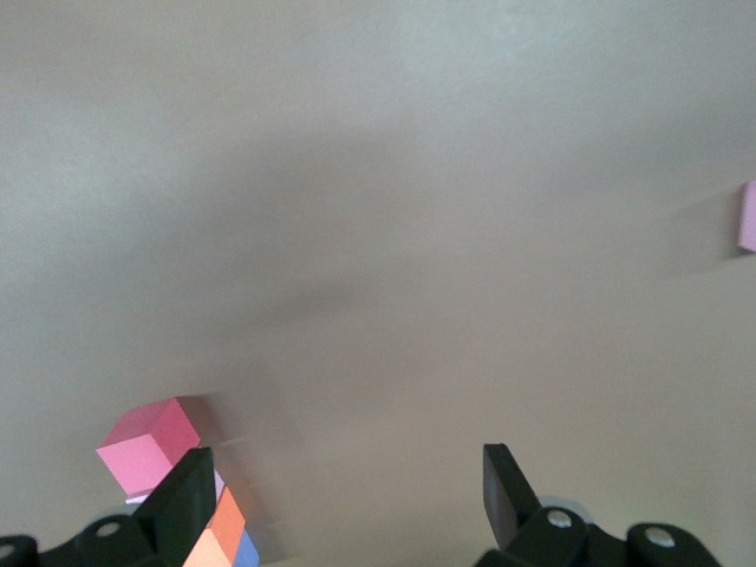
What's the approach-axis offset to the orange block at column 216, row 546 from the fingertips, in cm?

28 cm or so.

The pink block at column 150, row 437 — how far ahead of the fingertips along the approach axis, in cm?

25 cm ahead.

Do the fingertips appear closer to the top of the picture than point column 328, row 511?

Yes.

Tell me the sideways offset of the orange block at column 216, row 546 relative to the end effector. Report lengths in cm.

My estimate is 16 cm to the left.

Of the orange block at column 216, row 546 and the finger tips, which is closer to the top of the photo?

The finger tips are closer to the top edge than the orange block at column 216, row 546.

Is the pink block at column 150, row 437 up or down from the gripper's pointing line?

You'd move down.

